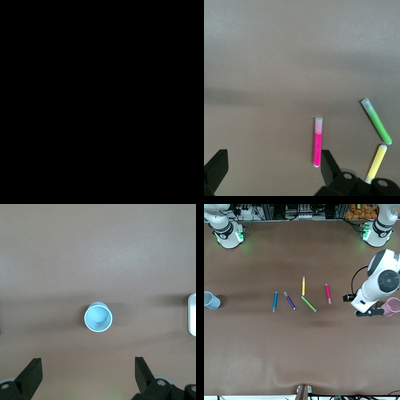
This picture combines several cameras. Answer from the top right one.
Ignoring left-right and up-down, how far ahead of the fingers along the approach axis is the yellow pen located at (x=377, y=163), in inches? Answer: roughly 8.3 in
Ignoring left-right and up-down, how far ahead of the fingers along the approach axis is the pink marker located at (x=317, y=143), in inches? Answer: roughly 7.8 in
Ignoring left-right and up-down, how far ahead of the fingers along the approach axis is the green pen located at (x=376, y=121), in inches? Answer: roughly 7.1 in
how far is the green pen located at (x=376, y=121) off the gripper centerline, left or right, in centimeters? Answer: right by 21.1 cm
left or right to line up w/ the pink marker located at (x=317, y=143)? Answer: right
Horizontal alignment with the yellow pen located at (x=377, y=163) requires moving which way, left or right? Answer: right
